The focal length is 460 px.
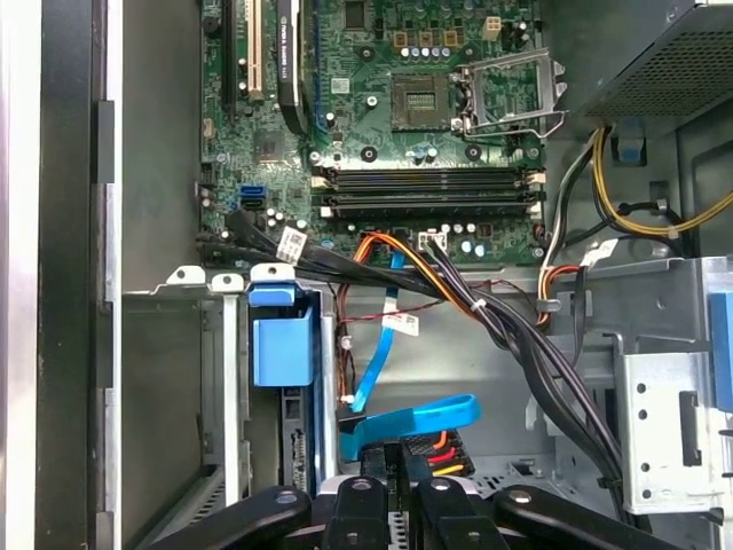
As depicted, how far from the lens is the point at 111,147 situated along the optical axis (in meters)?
0.170

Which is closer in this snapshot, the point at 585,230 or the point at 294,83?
the point at 294,83

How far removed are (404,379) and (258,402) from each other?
17.1 centimetres

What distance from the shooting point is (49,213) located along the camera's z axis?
162 mm

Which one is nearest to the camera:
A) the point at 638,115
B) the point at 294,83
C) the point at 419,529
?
the point at 419,529

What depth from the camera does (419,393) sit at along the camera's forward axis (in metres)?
0.334

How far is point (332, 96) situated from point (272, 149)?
2.30 inches

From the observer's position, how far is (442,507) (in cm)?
10.2

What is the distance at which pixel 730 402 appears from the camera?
167mm

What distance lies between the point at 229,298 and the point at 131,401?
8.6 centimetres

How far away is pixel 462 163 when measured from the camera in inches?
12.84

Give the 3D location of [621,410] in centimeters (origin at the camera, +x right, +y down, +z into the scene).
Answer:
(10.1, 5.1, 17.6)

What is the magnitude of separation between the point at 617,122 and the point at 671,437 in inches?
8.80

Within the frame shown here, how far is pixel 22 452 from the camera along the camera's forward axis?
159 millimetres

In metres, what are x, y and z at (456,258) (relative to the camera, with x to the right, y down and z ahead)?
(0.065, -0.015, 0.322)

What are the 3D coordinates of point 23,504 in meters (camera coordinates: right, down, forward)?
(-0.120, 0.079, 0.159)

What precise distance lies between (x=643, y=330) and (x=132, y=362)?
0.249m

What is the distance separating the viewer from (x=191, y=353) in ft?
1.014

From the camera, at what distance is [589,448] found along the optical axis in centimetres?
20.7

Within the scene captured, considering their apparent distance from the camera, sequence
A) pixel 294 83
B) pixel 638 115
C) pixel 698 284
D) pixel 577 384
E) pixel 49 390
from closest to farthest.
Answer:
pixel 49 390 < pixel 698 284 < pixel 577 384 < pixel 294 83 < pixel 638 115

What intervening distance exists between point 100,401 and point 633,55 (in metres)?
0.290

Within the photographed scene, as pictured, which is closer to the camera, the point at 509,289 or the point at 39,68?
the point at 39,68

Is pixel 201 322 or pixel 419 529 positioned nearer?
pixel 419 529
